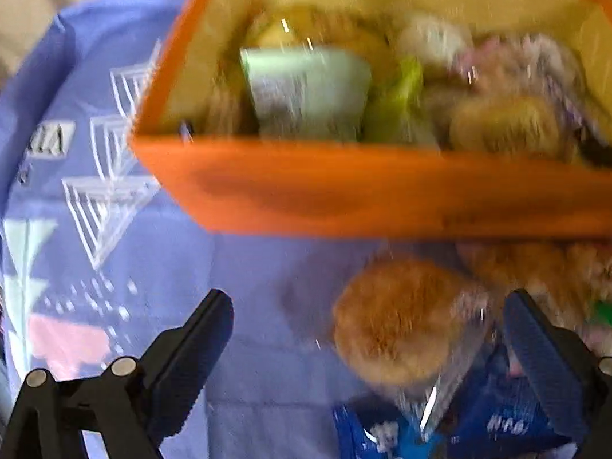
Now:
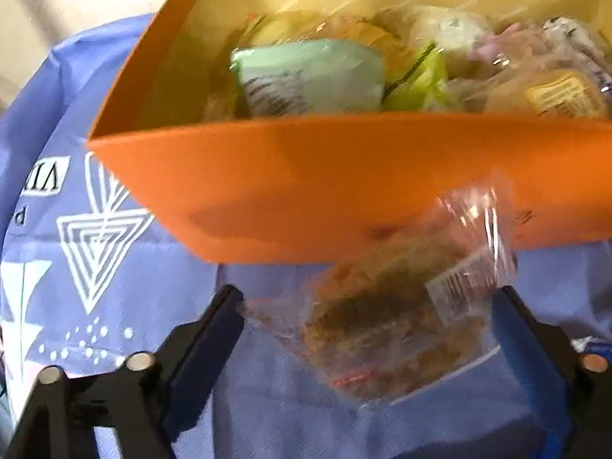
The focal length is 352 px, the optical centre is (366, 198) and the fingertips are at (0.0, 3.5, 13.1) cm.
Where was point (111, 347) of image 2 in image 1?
[117, 300]
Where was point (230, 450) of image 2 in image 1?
[218, 389]
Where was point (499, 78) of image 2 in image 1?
[469, 94]
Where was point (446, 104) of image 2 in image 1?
[418, 118]
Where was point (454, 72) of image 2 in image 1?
[432, 79]
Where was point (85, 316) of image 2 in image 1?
[91, 272]
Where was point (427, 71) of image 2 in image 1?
[407, 88]
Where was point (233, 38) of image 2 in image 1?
[240, 29]
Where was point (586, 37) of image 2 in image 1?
[559, 60]
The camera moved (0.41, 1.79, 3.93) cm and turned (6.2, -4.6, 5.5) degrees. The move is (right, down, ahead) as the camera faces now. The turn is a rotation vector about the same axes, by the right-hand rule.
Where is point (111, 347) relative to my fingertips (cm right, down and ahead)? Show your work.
In image 1: (117, 300)
Lens distortion: too large to triangulate
Depth by eye ≈ 15.9 cm
Right of the camera ≈ -15.7 cm
Down from the camera ≈ 9.2 cm
Offset = (right, down, depth) − fingertips = (-15.7, 9.2, 15.9) − (0.0, 3.5, 13.1) = (-15.7, 5.7, 2.8) cm
Is that point where the fingertips would close? no
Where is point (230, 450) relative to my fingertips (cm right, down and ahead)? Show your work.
In image 1: (218, 389)
Lens distortion: too large to triangulate
Depth by eye ≈ 13.8 cm
Right of the camera ≈ -7.1 cm
Down from the camera ≈ 13.2 cm
Offset = (right, down, depth) − fingertips = (-7.1, 13.2, 13.8) − (0.0, 3.5, 13.1) = (-7.1, 9.7, 0.7) cm
Is that point where the fingertips would close? no
